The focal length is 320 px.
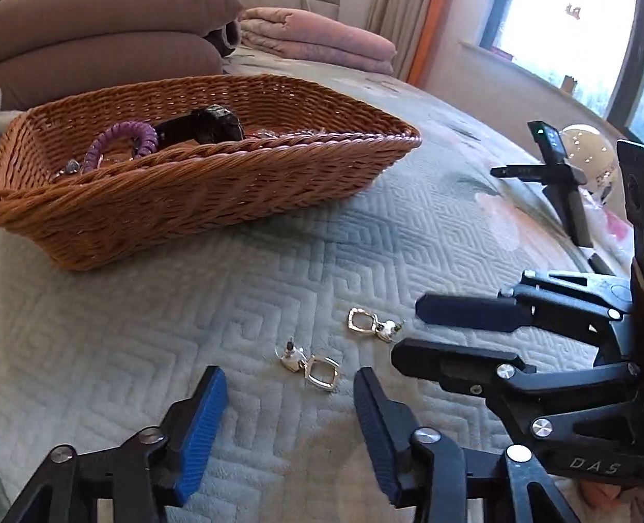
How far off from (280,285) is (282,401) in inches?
2.49

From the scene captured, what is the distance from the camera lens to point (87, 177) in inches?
3.56

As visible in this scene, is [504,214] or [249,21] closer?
[504,214]

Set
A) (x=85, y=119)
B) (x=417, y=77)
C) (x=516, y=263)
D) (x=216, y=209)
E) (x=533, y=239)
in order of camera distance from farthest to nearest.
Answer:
(x=417, y=77)
(x=533, y=239)
(x=516, y=263)
(x=85, y=119)
(x=216, y=209)

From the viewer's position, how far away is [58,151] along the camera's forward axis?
17.9 centimetres

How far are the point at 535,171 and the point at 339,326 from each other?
472mm

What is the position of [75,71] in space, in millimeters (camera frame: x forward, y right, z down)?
(306, -356, -303)

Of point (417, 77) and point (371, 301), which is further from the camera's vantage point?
point (417, 77)

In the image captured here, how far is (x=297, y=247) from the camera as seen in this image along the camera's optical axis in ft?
0.62

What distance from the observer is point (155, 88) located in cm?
22.1

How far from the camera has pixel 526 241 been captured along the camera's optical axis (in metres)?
0.31

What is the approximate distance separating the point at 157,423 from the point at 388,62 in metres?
1.67

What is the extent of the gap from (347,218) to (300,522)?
192mm

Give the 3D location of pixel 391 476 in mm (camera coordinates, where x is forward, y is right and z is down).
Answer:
(66, 19, 54)

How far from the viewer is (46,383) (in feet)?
0.29

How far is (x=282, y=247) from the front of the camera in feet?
0.61

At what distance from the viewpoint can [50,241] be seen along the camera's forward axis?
100mm

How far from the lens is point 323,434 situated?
11.2 centimetres

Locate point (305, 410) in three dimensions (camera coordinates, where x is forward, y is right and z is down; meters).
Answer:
(0.117, -0.006, 0.059)

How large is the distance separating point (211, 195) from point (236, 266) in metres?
0.04

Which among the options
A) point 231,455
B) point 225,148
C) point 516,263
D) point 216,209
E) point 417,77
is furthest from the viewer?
point 417,77

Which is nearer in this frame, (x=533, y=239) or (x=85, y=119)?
(x=85, y=119)

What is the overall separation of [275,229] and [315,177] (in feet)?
0.14
